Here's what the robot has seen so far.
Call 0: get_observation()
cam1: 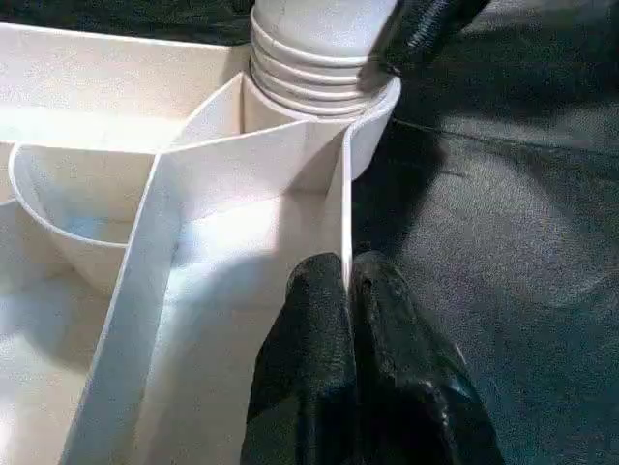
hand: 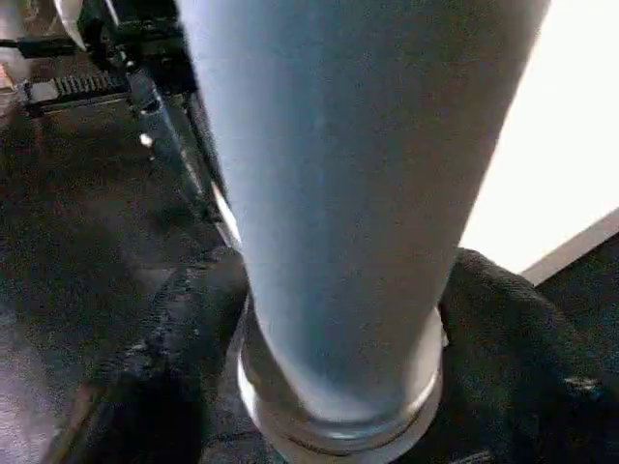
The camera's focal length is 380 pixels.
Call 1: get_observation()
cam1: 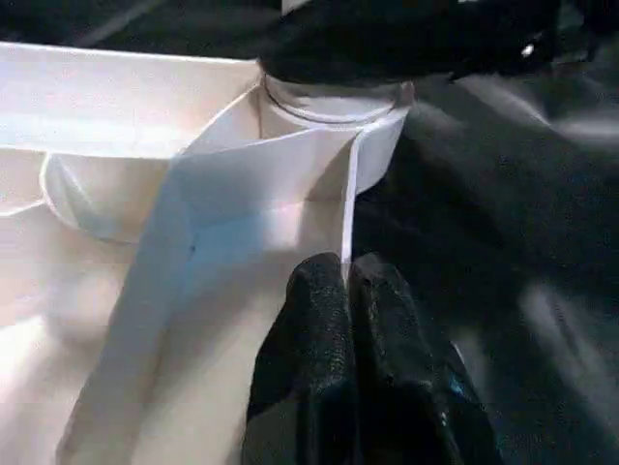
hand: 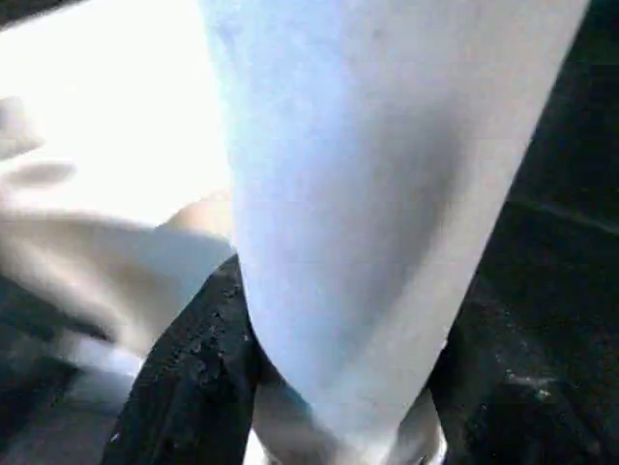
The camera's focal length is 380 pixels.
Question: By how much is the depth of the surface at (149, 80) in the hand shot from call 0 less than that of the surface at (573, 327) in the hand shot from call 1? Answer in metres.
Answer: 0.036

